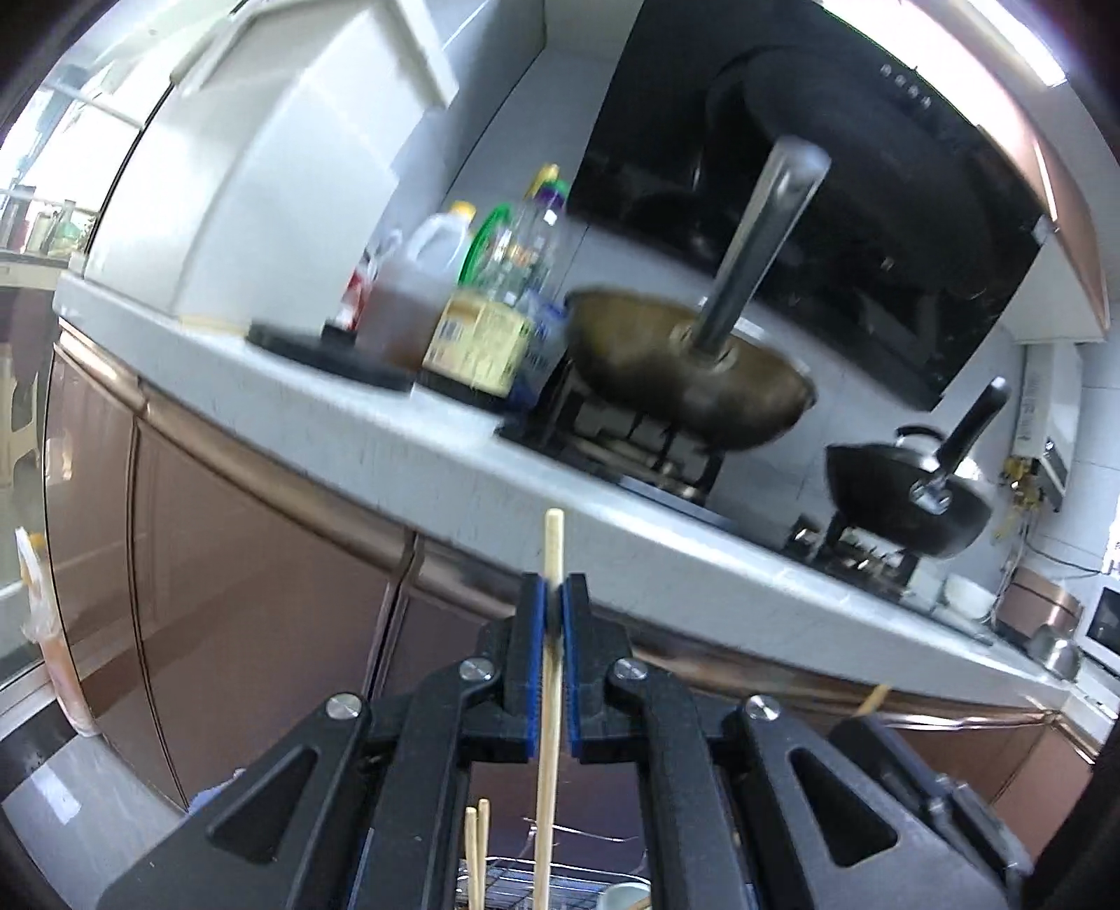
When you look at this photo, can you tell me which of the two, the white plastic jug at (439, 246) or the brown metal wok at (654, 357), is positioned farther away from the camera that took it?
white plastic jug

